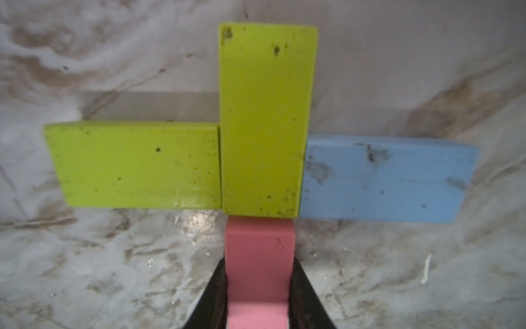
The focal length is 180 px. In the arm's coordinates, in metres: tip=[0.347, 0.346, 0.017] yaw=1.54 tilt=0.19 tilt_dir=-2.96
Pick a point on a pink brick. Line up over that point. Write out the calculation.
Pink brick: pixel (260, 257)
Going straight down, the gripper lands at: (260, 268)
Offset right in the image ≈ 0.000 m
Offset up in the image ≈ 0.021 m
Image right, in the arm's axes = (cos(yaw), sin(yaw)) = (cos(1.54), sin(1.54)) = (0.031, 1.000)
Image up, in the arm's axes = (-sin(yaw), cos(yaw)) = (-1.000, 0.031)
Move = offset right × image right + offset up × image up = 0.000 × (0.031, 1.000) + 0.021 × (-1.000, 0.031) = (-0.021, 0.001) m
Target = tip + move = (0.347, 0.346) + (-0.021, 0.001) = (0.326, 0.347) m
Length of the move = √((-0.021)² + 0.001²) = 0.021 m
Lined up to begin with (within 0.02 m)? 0.021 ≥ 0.02, so no
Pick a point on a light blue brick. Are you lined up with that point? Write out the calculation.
Light blue brick: pixel (384, 180)
Going straight down, the gripper lands at: (260, 268)
Offset right in the image ≈ 0.044 m
Offset up in the image ≈ 0.051 m
Image right, in the arm's axes = (cos(yaw), sin(yaw)) = (cos(1.54), sin(1.54)) = (0.031, 1.000)
Image up, in the arm's axes = (-sin(yaw), cos(yaw)) = (-1.000, 0.031)
Move = offset right × image right + offset up × image up = 0.044 × (0.031, 1.000) + 0.051 × (-1.000, 0.031) = (-0.050, 0.046) m
Target = tip + move = (0.347, 0.346) + (-0.050, 0.046) = (0.297, 0.392) m
Length of the move = √((-0.050)² + 0.046²) = 0.068 m
Lined up (within 0.02 m)? 0.068 ≥ 0.02, so no
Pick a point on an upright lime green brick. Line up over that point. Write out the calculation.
Upright lime green brick: pixel (265, 114)
Going straight down, the gripper lands at: (260, 268)
Offset right in the image ≈ 0.002 m
Offset up in the image ≈ 0.072 m
Image right, in the arm's axes = (cos(yaw), sin(yaw)) = (cos(1.54), sin(1.54)) = (0.031, 1.000)
Image up, in the arm's axes = (-sin(yaw), cos(yaw)) = (-1.000, 0.031)
Move = offset right × image right + offset up × image up = 0.002 × (0.031, 1.000) + 0.072 × (-1.000, 0.031) = (-0.072, 0.004) m
Target = tip + move = (0.347, 0.346) + (-0.072, 0.004) = (0.275, 0.350) m
Length of the move = √((-0.072)² + 0.004²) = 0.072 m
Lined up to begin with (within 0.02 m)? 0.072 ≥ 0.02, so no
